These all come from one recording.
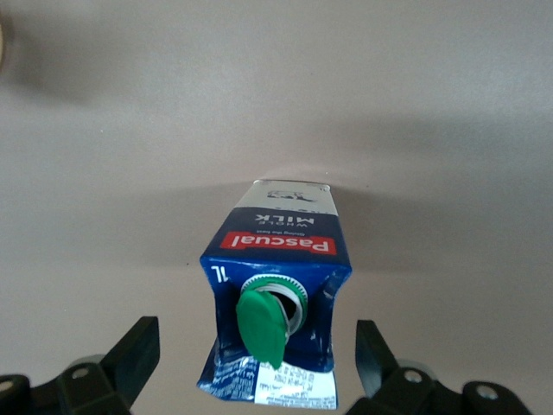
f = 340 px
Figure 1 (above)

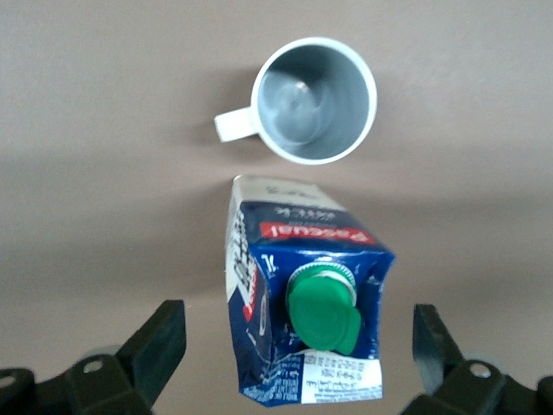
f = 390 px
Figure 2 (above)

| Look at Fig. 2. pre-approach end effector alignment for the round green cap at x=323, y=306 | right by 10 millimetres / up by 12 millimetres |
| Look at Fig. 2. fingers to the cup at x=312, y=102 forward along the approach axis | 196 millimetres |
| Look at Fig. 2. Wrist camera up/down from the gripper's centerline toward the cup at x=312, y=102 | up |
